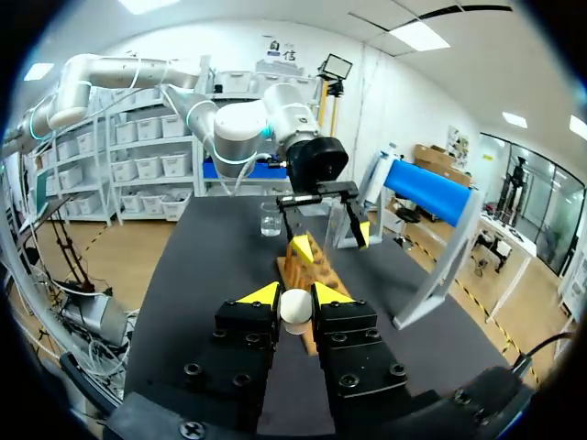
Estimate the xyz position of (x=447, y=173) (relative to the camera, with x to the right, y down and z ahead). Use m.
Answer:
(2.386, -0.645, 2.363)

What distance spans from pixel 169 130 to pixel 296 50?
5.944ft

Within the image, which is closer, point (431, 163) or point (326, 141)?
point (326, 141)

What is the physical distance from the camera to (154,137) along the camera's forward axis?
1.46m

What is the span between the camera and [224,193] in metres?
2.01

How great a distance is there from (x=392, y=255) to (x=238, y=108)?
541 mm

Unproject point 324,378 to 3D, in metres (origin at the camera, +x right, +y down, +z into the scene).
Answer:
(0.039, 0.241, 0.206)

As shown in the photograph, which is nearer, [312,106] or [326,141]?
[326,141]

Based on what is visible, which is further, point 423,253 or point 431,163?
point 431,163

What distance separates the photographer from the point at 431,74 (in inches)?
84.74

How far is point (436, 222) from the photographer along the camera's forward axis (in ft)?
8.81

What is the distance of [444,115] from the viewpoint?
2.75 metres

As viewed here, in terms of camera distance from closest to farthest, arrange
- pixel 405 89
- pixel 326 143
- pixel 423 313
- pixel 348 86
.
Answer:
pixel 326 143, pixel 423 313, pixel 348 86, pixel 405 89

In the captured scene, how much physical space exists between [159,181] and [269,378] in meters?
2.10

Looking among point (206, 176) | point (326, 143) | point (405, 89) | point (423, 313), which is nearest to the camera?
point (326, 143)

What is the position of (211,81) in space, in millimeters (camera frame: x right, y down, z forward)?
(-963, -1488, 1629)

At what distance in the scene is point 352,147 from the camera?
2.61m

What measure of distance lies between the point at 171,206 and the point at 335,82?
2137mm

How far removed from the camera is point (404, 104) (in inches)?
98.29

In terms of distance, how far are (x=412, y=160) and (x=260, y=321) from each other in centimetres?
375.3

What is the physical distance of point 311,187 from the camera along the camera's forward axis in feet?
0.95

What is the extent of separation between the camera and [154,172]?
1584 mm

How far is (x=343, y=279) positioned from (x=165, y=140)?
6.470 feet
